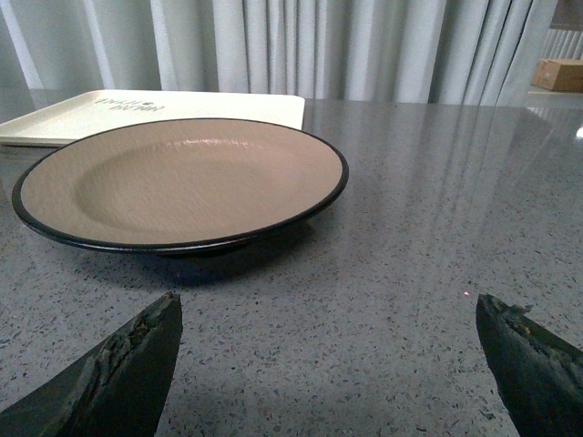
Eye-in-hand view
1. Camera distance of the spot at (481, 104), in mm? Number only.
677
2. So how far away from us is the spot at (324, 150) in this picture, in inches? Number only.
11.5
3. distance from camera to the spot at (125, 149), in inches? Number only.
12.0
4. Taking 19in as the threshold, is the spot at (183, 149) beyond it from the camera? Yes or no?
no
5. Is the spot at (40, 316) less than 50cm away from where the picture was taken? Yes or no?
yes
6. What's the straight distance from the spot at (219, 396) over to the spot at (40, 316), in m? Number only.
0.115
